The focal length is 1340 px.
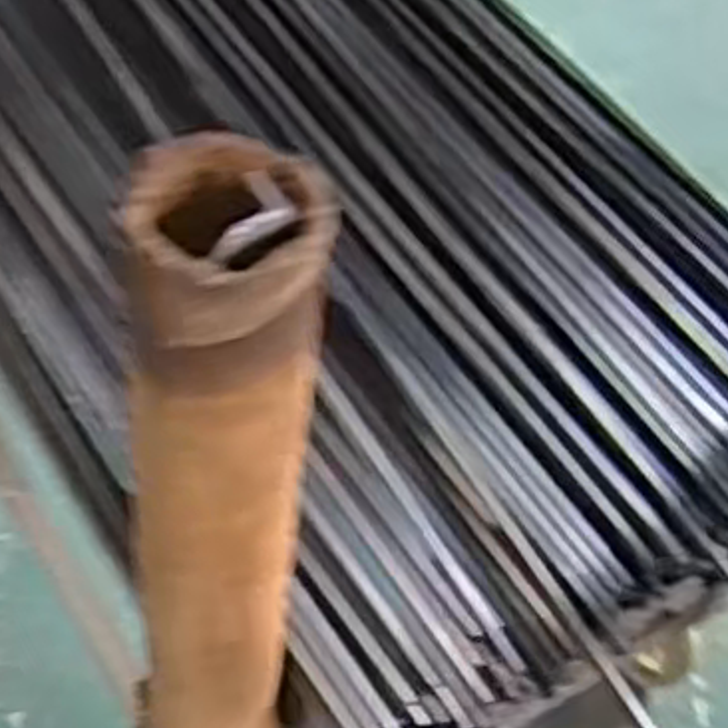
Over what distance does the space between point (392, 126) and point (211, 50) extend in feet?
0.596

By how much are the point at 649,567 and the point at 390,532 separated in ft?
0.588

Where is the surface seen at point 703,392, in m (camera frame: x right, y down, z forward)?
(0.253, 0.023, 1.043)

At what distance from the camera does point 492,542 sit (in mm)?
937

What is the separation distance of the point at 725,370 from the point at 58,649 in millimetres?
832

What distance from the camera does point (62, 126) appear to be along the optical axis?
1.170 metres

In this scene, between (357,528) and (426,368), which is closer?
(357,528)

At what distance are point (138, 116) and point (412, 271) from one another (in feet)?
0.950

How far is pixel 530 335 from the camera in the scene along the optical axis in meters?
1.049

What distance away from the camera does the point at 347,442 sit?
96.5cm

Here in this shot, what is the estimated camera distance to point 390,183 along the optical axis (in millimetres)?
1150

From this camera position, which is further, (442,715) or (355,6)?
(355,6)

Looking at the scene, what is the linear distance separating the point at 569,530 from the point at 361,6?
595 mm

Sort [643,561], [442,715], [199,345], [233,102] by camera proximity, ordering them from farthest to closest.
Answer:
[233,102]
[643,561]
[442,715]
[199,345]

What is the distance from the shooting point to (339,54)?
1.251m

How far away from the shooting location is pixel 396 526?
933 millimetres

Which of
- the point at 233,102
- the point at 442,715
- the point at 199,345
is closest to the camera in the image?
the point at 199,345

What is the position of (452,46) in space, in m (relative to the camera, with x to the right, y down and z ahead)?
(0.079, -0.293, 1.285)

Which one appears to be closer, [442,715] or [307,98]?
[442,715]

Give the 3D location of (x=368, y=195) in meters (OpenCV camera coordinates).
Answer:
(0.002, -0.139, 1.141)

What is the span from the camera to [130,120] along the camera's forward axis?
3.821 feet

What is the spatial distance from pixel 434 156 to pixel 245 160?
625 millimetres

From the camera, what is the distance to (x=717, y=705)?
5.214 ft
